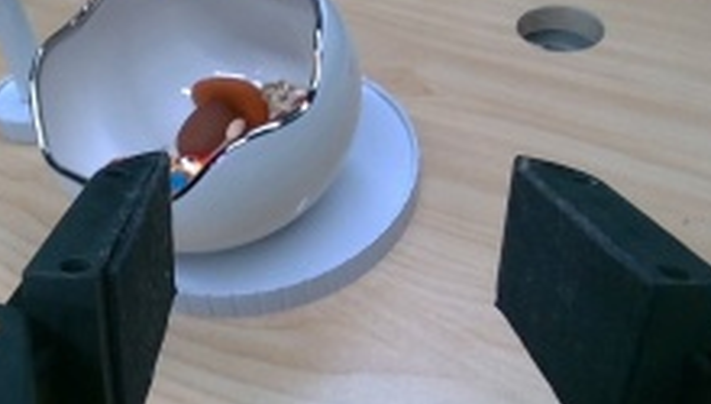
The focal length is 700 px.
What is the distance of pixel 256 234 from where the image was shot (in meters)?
0.271

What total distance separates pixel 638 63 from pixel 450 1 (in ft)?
0.397

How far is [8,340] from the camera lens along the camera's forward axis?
0.064 meters

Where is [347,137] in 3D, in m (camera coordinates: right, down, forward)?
(-0.004, -0.025, 0.276)

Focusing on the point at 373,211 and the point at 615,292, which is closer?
the point at 615,292

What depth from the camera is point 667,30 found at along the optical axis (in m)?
0.424

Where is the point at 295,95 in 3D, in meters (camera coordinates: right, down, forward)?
(-0.029, -0.050, 0.327)

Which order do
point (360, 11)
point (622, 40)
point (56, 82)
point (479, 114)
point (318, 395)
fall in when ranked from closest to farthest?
point (318, 395)
point (56, 82)
point (479, 114)
point (622, 40)
point (360, 11)

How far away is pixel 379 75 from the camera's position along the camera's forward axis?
406mm

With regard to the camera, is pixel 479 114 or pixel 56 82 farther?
pixel 479 114

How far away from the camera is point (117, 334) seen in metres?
0.074

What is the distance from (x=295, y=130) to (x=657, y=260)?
0.177m

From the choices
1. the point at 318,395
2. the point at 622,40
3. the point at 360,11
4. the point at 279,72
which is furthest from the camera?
the point at 360,11

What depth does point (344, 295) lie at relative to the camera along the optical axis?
0.300 m

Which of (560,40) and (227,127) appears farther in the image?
(560,40)

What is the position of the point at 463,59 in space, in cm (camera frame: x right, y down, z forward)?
(6.1, -8.3, 41.4)

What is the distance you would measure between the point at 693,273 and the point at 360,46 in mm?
366

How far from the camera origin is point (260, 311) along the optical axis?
0.959 ft

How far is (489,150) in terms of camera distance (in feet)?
1.178

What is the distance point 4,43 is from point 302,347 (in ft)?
0.757

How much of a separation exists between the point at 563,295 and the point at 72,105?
10.23 inches

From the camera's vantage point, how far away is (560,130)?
1.205 ft

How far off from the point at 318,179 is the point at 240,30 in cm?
10.1
